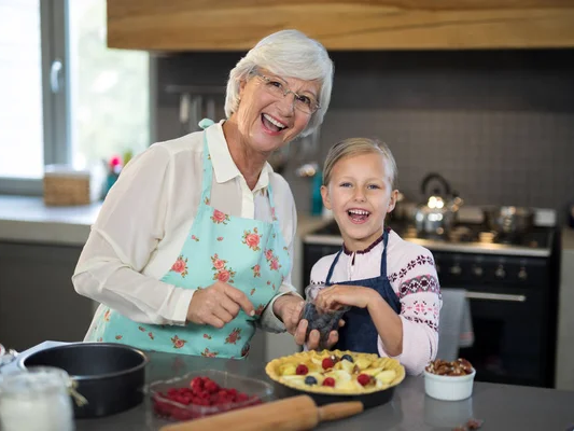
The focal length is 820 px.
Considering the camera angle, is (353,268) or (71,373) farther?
(353,268)

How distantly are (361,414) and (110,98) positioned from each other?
3.13 metres

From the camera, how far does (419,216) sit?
3.31 metres

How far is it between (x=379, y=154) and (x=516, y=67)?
1947 millimetres

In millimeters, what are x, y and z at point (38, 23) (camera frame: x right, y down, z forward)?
(-1269, -981, 4186)

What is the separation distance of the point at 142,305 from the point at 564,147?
7.94 ft

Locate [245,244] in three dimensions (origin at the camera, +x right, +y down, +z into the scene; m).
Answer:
(-0.10, 0.07, 1.88)

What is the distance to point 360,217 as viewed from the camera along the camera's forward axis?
1815 millimetres

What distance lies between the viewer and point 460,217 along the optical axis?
362 centimetres

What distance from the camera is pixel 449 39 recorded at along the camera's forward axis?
311 centimetres

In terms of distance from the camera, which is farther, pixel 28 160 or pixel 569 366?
pixel 28 160

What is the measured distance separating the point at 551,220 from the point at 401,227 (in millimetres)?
670

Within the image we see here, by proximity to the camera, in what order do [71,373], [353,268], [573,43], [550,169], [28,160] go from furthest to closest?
[28,160]
[550,169]
[573,43]
[353,268]
[71,373]

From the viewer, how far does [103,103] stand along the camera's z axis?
4.18 m

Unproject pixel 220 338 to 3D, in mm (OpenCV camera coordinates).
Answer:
(-151, 279, 1847)

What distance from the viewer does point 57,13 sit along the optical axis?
4129 millimetres

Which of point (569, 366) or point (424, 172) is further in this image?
point (424, 172)

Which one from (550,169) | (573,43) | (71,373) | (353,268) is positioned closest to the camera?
(71,373)

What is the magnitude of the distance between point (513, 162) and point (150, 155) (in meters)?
2.21

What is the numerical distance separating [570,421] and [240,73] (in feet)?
3.42

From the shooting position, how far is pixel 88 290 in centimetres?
173

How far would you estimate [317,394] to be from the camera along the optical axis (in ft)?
4.41

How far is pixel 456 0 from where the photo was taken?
10.1 feet
